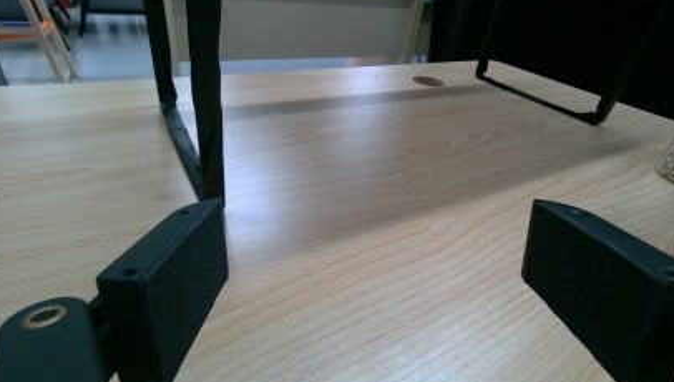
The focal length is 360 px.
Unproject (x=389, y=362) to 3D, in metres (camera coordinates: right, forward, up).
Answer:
(0.024, 0.161, -0.078)

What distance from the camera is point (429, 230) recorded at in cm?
24.8

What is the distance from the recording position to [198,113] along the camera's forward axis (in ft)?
0.637

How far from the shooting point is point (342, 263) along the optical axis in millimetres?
213

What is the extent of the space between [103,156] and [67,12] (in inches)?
159.22

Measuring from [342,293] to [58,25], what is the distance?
142.39 inches

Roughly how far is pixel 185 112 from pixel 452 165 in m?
0.275

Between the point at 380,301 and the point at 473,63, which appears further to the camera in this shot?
the point at 473,63

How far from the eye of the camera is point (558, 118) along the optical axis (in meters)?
0.483

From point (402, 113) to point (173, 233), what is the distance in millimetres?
395

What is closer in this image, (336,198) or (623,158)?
(336,198)

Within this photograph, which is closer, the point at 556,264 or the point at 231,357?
the point at 556,264

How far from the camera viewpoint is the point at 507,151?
1.228ft

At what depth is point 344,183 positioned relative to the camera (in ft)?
0.953

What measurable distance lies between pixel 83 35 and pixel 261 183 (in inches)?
139.46

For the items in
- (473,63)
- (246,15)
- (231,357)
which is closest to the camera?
(231,357)

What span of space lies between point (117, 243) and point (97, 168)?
0.320 ft

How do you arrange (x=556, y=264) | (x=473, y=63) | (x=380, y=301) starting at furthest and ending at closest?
1. (x=473, y=63)
2. (x=380, y=301)
3. (x=556, y=264)

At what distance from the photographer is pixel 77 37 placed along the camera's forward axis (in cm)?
282.5

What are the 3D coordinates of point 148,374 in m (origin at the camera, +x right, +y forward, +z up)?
(-0.035, 0.067, -0.034)

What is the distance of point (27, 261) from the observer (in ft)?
0.626

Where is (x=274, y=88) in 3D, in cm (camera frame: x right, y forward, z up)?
(-8.1, 47.1, 13.3)

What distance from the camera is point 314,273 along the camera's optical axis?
0.204 metres
